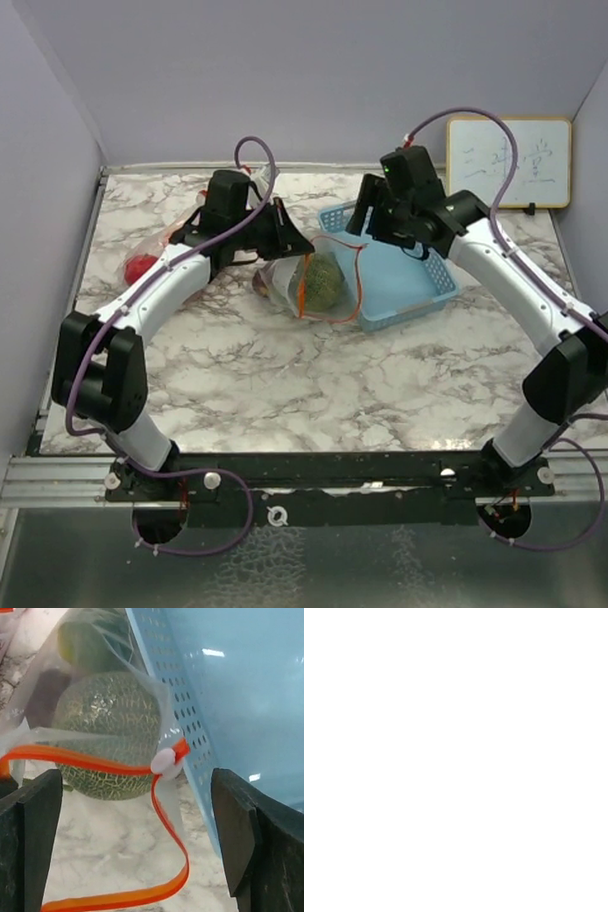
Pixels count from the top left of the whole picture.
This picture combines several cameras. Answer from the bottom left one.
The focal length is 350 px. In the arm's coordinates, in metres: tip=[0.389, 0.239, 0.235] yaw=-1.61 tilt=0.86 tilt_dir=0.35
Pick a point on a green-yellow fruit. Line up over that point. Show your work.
Green-yellow fruit: at (90, 639)
Going straight down, the gripper lands at: (228, 730)
Gap right in the picture ≈ -0.092 m
Gap up in the picture ≈ 0.078 m
Picture right, in the arm's axes = (cos(yaw), sin(yaw)) = (cos(-1.61), sin(-1.61)) = (-0.039, -0.999)
Picture up, in the arm's axes = (-sin(yaw), cos(yaw)) = (0.999, -0.039)
Move = gap right × picture right + gap up × picture up = -0.092 × (-0.039, -0.999) + 0.078 × (0.999, -0.039) = (0.082, 0.089) m
New position = tip + move = (0.389, 0.239) + (0.082, 0.089) = (0.471, 0.328) m
Distance to move = √(0.082² + 0.089²) = 0.121 m
Lined up before moving (within 0.02 m)? 0.121 ≥ 0.02, so no
